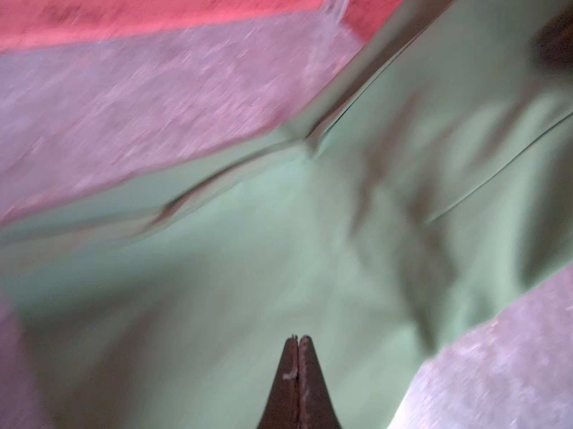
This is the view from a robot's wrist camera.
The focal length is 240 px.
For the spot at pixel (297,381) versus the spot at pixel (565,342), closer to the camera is the spot at pixel (297,381).
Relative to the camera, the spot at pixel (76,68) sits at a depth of 10 inches.
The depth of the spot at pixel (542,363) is 9 inches.
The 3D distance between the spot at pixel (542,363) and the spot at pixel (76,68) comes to 22 inches.
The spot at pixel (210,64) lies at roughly 12 inches from the camera.
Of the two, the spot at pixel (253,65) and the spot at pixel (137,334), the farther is the spot at pixel (253,65).
